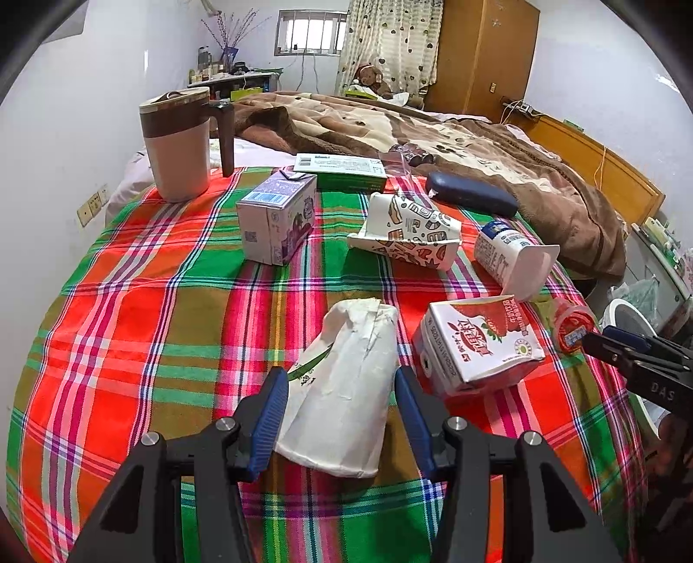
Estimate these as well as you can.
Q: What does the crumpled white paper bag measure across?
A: About 4.1 centimetres.
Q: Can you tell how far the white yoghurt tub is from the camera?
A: About 17.6 centimetres.
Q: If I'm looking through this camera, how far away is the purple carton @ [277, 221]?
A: About 16.7 centimetres.
